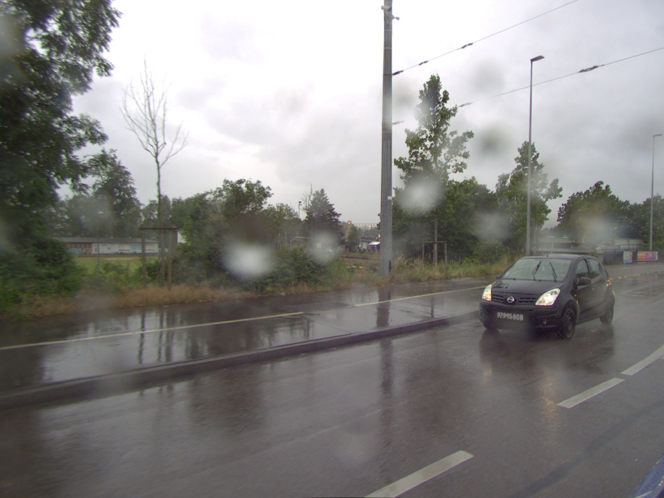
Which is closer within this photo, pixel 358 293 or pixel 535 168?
pixel 358 293

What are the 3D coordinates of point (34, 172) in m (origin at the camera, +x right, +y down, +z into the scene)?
(-6.85, -1.70, 9.82)

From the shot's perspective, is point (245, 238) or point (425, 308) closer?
point (425, 308)

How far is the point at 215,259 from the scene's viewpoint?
36.7ft

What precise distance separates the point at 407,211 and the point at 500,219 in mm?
15017

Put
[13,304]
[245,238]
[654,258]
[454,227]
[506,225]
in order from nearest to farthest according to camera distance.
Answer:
[13,304] → [245,238] → [654,258] → [454,227] → [506,225]

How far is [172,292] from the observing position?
954cm

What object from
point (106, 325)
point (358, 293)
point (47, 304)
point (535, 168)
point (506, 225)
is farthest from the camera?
point (506, 225)

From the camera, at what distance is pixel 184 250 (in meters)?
10.8

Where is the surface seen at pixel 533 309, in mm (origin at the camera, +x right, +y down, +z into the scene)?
(3520, 1010, 7036)

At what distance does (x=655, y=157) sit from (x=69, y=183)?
4810 cm

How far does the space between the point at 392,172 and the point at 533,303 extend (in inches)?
368

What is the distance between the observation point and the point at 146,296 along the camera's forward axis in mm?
9176

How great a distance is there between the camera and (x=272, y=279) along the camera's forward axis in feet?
37.3

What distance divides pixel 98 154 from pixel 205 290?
4656mm

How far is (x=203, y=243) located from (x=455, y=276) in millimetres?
10709

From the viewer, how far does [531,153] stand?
26314 mm

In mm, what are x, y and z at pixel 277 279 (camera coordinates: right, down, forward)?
(-1518, 816, 11604)

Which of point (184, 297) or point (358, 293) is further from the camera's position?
point (358, 293)

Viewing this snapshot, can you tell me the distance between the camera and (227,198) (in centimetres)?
1102

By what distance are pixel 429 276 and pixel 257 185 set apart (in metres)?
7.81

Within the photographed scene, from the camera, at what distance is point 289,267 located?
1255cm

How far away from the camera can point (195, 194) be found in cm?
1123
